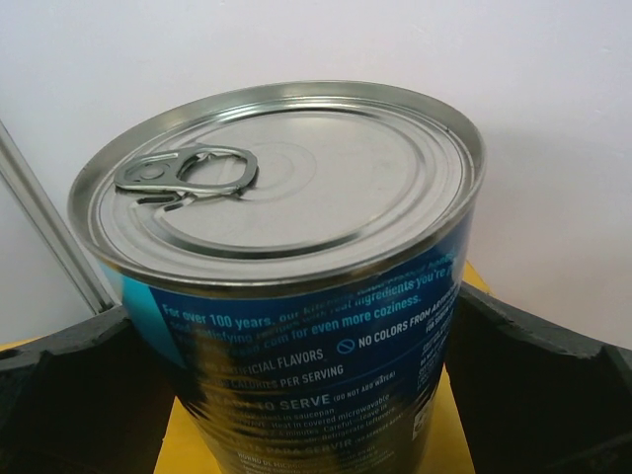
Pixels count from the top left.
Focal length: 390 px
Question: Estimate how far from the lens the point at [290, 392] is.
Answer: Around 8 cm.

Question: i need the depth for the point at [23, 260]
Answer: Close to 59 cm.

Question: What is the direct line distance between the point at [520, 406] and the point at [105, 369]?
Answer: Roughly 9 cm in a straight line.

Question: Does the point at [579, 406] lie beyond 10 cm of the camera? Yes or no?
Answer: No

